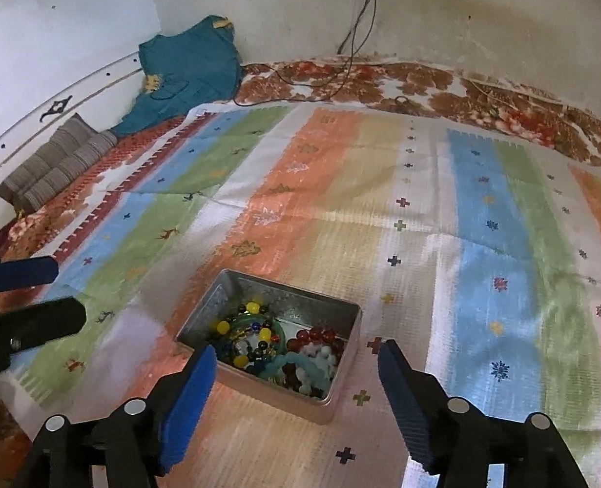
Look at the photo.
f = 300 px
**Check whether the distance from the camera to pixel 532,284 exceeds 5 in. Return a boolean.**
true

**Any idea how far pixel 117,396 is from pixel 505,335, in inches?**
Estimated: 16.7 in.

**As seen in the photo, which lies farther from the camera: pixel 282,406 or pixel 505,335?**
That's pixel 505,335.

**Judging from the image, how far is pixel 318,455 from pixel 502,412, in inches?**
Around 7.0 in.

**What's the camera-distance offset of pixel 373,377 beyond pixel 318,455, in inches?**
Just about 2.0 in.

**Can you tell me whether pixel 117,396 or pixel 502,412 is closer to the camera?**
Closer: pixel 502,412

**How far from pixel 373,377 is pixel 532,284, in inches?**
My estimate is 9.7 in.

